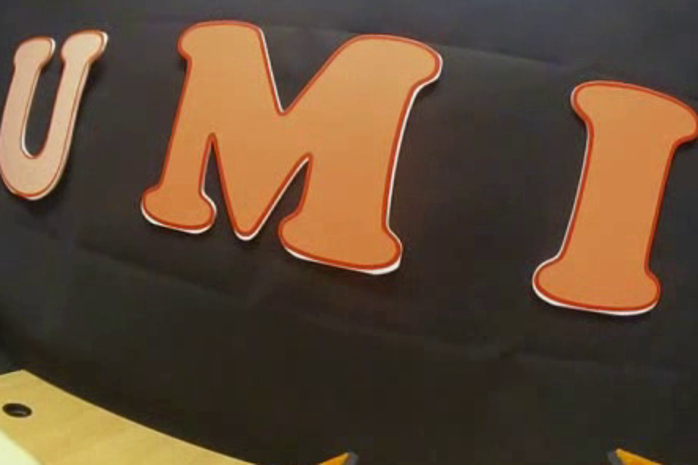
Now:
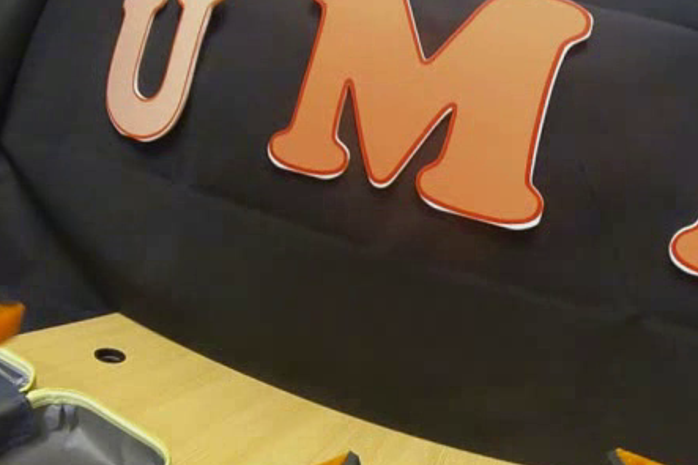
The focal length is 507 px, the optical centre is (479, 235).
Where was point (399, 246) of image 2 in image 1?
[270, 296]
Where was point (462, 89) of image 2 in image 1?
[317, 138]
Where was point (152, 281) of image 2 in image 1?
[49, 336]
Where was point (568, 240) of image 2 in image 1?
[430, 280]
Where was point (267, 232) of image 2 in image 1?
[147, 287]
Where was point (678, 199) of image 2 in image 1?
[537, 233]
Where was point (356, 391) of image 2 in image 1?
[248, 439]
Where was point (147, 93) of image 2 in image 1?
[32, 151]
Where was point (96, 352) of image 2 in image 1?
[5, 406]
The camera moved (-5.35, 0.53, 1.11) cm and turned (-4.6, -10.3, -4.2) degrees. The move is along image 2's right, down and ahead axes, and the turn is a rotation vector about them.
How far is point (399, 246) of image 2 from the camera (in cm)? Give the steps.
In image 1: (270, 296)
Lens distortion: too large to triangulate
Depth by eye ≈ 59.6 cm
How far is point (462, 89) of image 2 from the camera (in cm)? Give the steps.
In image 1: (317, 138)
Lens distortion: too large to triangulate
Depth by eye ≈ 54.9 cm
